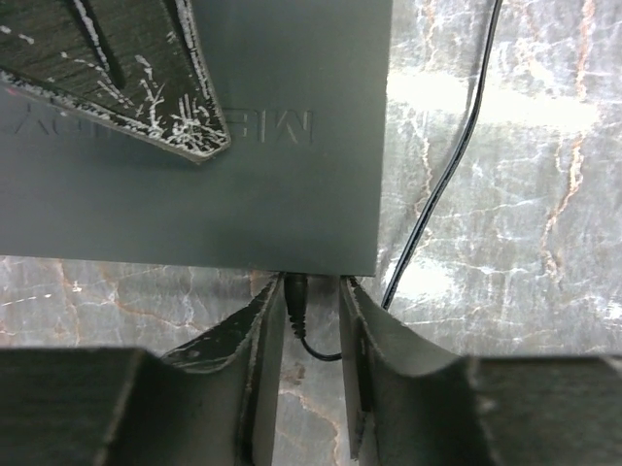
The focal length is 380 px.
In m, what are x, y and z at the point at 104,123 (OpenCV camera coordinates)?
(-0.055, -0.029, 0.098)

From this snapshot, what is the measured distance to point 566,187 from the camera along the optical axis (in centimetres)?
14.7

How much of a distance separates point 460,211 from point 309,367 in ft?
0.295

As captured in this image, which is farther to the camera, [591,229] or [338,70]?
[591,229]

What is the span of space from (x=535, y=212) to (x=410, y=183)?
50 mm

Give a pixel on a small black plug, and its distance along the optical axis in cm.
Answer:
[294,294], 14.4 cm

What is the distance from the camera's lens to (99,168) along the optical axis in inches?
5.18

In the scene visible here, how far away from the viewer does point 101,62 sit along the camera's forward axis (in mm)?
90

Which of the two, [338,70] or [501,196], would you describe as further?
[501,196]

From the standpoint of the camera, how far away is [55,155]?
132 millimetres

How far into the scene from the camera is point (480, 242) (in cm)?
15.2

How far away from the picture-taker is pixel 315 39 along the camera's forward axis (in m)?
0.124

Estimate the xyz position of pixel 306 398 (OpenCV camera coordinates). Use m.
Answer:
(-0.004, 0.071, 0.164)

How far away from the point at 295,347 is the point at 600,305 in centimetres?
12.5

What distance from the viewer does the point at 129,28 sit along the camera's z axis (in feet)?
0.301

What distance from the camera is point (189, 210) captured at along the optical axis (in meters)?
0.131

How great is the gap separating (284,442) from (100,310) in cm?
9.9
